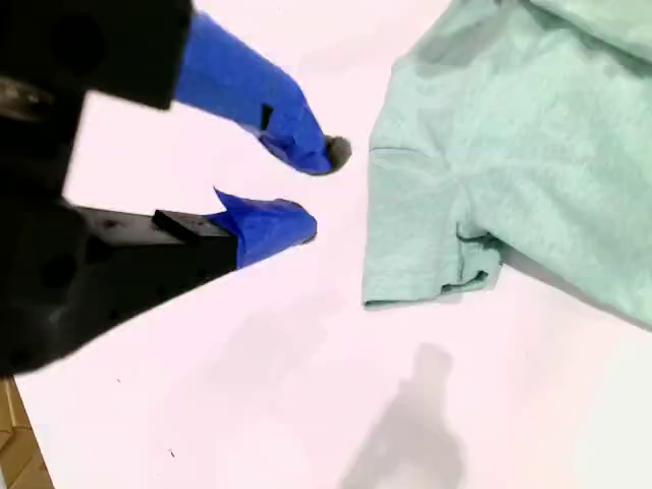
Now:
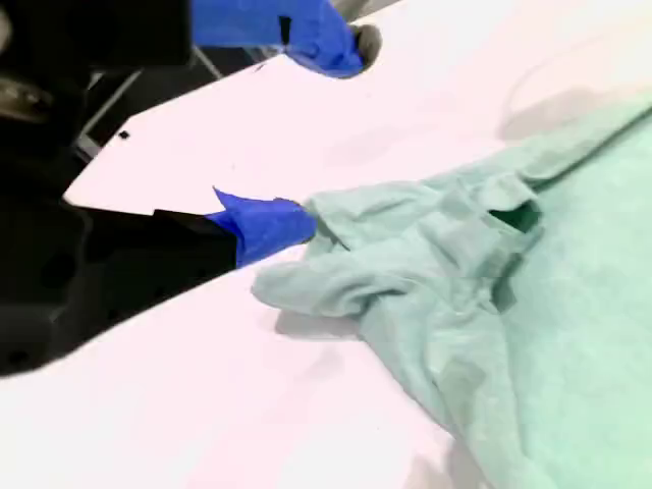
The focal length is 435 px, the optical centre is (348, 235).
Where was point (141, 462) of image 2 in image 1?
[230, 295]
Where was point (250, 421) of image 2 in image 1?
[345, 264]
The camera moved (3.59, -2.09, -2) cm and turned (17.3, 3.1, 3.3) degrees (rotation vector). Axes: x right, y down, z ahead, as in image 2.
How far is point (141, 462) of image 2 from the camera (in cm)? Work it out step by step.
In image 1: (230, 295)
Lens distortion: too large to triangulate
Depth by eye: about 23.7 cm
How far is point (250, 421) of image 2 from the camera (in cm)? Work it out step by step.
In image 1: (345, 264)
Lens distortion: too large to triangulate
Depth by eye: about 20.4 cm
